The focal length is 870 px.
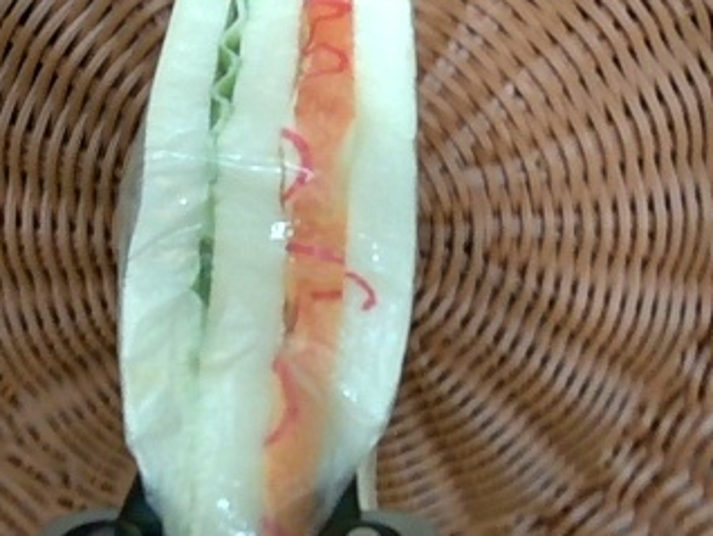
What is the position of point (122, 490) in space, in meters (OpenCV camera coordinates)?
(-0.068, 0.064, 0.255)

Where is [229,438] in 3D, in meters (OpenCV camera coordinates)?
(-0.018, 0.024, 0.127)

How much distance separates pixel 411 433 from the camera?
0.821ft

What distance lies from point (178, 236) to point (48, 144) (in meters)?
0.109

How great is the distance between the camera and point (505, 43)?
0.216 meters

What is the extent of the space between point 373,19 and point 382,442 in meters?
0.137

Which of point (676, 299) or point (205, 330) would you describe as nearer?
point (205, 330)

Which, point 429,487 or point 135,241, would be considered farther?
point 429,487

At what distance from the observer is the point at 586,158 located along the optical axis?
0.735 feet

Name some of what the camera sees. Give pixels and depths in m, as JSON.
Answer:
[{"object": "wedge", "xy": [272, 297], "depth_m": 0.132}]

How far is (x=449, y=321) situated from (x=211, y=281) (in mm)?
117

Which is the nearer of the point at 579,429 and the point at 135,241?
the point at 135,241

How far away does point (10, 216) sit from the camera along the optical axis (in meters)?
0.229

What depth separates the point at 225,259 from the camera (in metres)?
0.133

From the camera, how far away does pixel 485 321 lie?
0.241 m

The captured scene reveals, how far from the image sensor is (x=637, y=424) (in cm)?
24.9

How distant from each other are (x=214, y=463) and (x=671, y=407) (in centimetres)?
16.1

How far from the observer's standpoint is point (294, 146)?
0.451 ft
